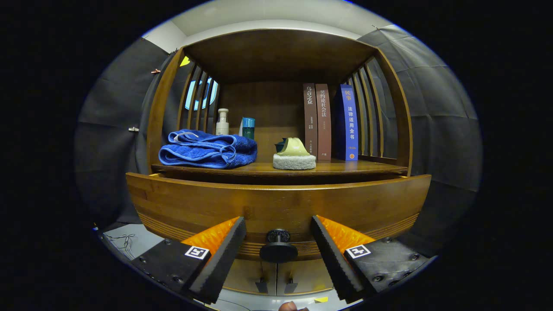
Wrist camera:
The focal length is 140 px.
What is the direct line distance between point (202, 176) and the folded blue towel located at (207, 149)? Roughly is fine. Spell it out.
Five centimetres.
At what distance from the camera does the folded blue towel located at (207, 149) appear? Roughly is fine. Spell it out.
Twenty-two centimetres.
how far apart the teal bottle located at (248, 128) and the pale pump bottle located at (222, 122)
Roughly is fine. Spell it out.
Nine centimetres.
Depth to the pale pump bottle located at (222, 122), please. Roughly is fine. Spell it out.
Forty-one centimetres.
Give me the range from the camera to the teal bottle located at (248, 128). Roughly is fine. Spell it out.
Forty-one centimetres.
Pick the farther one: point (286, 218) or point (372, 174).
Point (372, 174).
